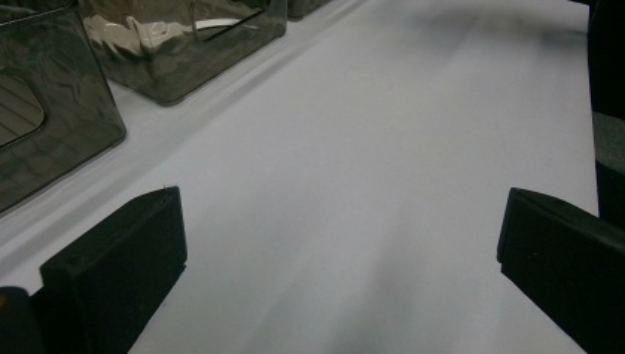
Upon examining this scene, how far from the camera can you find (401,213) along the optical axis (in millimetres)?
171

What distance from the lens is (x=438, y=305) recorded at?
13.9cm

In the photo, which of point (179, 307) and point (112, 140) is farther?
point (112, 140)

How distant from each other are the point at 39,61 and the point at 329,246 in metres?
0.153

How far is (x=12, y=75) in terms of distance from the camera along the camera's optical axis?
13.3 cm

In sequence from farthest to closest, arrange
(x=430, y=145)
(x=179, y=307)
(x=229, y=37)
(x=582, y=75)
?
(x=582, y=75) > (x=229, y=37) > (x=430, y=145) > (x=179, y=307)

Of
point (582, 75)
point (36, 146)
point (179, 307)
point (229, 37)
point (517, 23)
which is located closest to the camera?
point (179, 307)

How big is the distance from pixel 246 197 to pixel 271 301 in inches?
2.29

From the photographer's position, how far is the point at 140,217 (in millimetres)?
69

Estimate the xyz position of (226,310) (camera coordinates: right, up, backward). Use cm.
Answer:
(-3.5, -5.5, -13.2)

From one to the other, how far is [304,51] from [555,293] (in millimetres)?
260

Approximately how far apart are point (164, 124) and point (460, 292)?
0.193 meters

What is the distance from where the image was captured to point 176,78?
0.208 metres

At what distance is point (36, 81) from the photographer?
0.140 m

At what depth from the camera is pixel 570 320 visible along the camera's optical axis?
0.221 ft

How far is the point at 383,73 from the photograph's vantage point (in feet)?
0.878

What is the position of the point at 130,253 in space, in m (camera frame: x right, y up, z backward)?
(-0.037, -0.016, -0.065)

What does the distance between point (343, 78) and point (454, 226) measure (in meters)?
0.148

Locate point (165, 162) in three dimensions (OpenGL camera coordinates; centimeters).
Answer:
(-8.4, 0.8, -18.4)

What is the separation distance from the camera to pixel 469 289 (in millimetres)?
145

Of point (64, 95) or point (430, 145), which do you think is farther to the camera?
point (430, 145)

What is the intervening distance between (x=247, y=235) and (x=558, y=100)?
271 mm

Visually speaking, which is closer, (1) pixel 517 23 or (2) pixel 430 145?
(2) pixel 430 145
